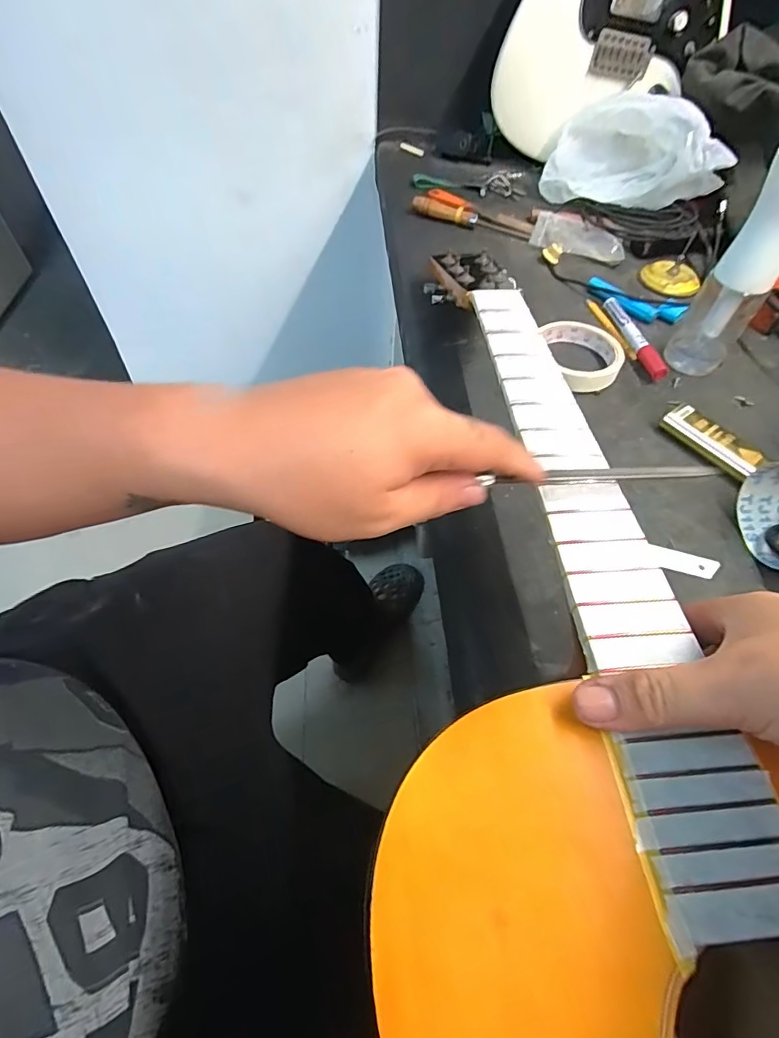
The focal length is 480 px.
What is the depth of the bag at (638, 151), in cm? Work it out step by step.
Edge pixels: (553, 148), (737, 159)
Real span ~ 25.0 cm
Apparent span = sqrt((737 - 553)**2 + (159 - 148)**2) = 184 px
Distance from the camera = focal length * real span / apparent span = 480 * 25.0 / 184 = 65.2 cm
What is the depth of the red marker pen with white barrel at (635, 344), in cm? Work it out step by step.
Edge pixels: (607, 298), (663, 378)
Real span ~ 10.7 cm
Apparent span = sqrt((663 - 607)**2 + (378 - 298)**2) = 98 px
Distance from the camera = focal length * real span / apparent span = 480 * 10.7 / 98 = 52.4 cm
